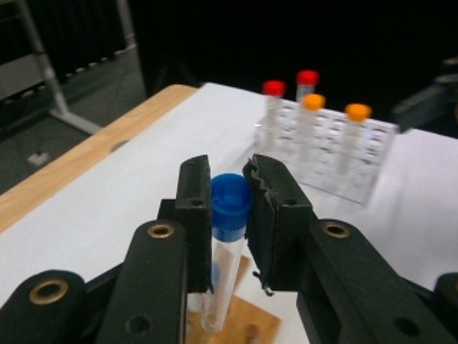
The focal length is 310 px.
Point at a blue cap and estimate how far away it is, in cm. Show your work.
Location: (231, 195)
Edges: (231, 174), (231, 241)
Size in pixels = 241 - 174 = 67 px
Real size ~ 2.1 cm
Distance = focal length * real size / size in pixels = 310 * 2.1 / 67 = 9.7 cm
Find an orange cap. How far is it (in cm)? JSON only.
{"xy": [357, 111], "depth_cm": 32.6}
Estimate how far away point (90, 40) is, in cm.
228.6
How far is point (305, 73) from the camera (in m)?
0.391
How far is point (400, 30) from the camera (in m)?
0.808
